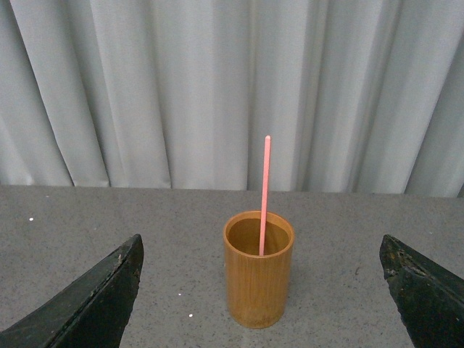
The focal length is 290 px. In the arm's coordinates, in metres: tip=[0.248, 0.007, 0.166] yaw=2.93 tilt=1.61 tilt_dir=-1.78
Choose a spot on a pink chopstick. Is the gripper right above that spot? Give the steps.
Pink chopstick: at (264, 195)
Spot straight below the gripper: below the picture
Offset right in the picture ≈ 0.027 m
Offset up in the picture ≈ 0.231 m
Picture right, in the arm's axes = (cos(yaw), sin(yaw)) = (cos(2.93), sin(2.93)) = (-0.978, 0.210)
Picture up, in the arm's axes = (-sin(yaw), cos(yaw)) = (-0.210, -0.978)
Move = offset right · picture right + offset up · picture up = 0.027 · (-0.978, 0.210) + 0.231 · (-0.210, -0.978) = (-0.075, -0.220) m
Target = tip + move = (0.248, 0.007) + (-0.075, -0.220) = (0.173, -0.213) m
Length of the move = √((-0.075)² + (-0.220)²) = 0.232 m
Lined up (within 0.02 m)? 0.232 ≥ 0.02, so no
